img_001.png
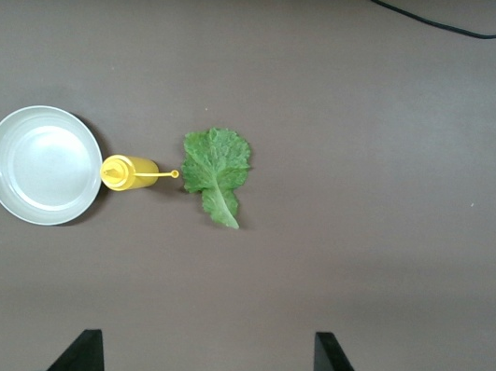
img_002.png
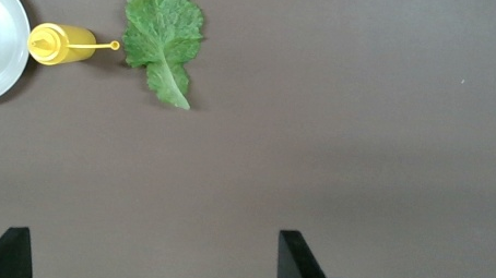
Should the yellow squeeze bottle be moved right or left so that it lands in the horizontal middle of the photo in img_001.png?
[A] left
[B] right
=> B
